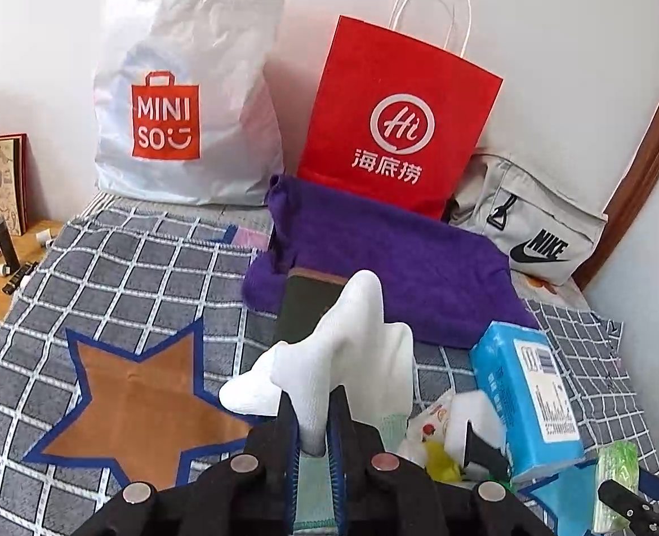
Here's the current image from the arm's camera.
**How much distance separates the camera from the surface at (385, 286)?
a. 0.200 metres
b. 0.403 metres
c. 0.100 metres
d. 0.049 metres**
b

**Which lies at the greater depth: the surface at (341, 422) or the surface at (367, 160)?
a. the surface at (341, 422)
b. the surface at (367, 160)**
b

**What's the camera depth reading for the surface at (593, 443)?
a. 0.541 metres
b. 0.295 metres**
b

